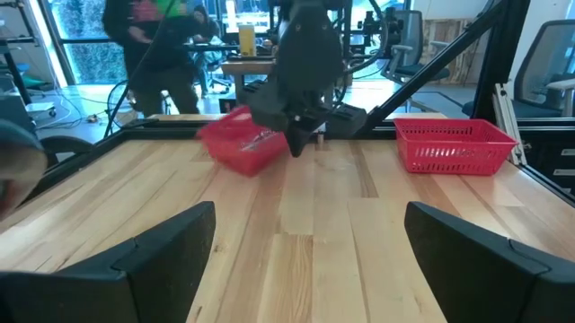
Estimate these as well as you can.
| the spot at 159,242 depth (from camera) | 2.8 in. |
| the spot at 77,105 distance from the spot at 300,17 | 175.8 in. |
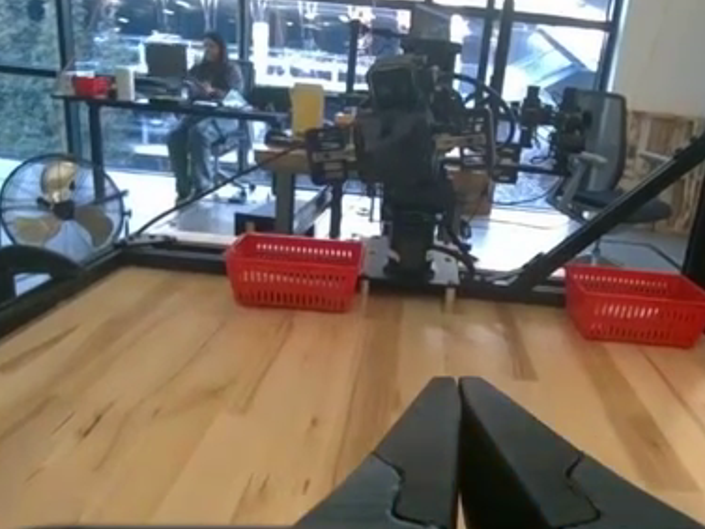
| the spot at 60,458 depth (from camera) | 16.0 in. |
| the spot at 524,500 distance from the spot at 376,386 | 18.3 in. |
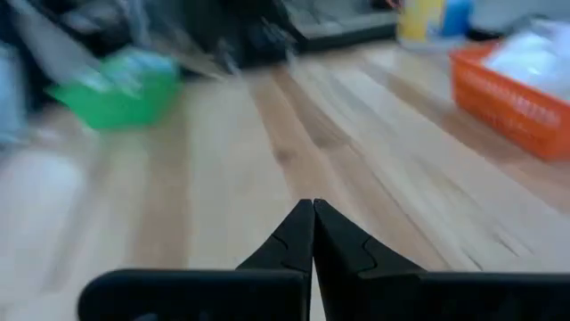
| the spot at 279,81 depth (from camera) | 17.6 in. |
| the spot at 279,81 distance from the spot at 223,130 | 5.8 in. |
